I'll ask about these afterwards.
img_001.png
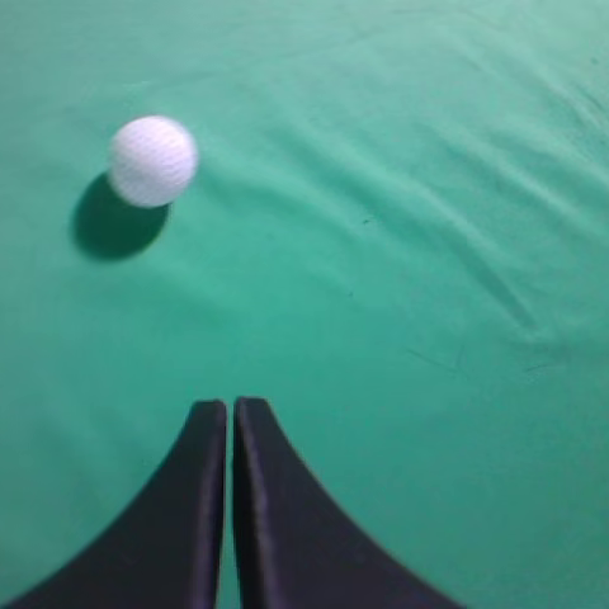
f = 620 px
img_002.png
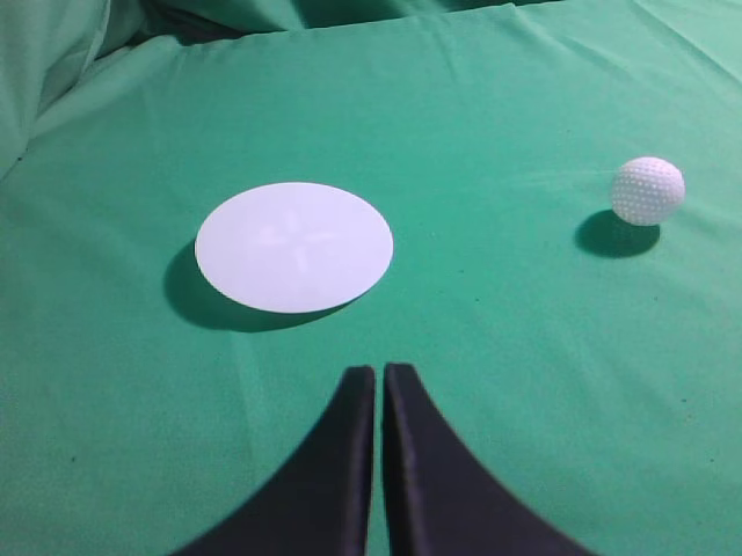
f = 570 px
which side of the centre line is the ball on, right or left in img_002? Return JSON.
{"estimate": "right"}
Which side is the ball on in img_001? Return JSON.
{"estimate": "left"}
